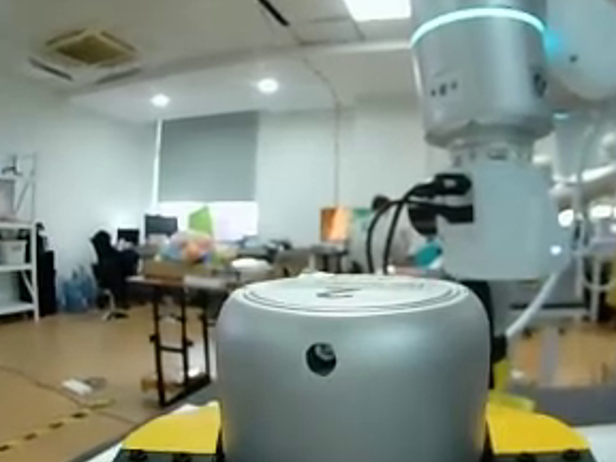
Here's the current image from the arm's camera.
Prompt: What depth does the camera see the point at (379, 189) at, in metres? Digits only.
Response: 5.03

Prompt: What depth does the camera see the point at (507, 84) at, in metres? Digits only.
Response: 0.25

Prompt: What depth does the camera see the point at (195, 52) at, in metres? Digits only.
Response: 3.99

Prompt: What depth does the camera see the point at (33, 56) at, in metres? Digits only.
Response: 3.63

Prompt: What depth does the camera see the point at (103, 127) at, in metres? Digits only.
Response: 5.36

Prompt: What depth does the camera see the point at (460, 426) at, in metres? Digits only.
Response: 0.07

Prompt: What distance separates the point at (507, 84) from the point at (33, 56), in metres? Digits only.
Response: 4.70

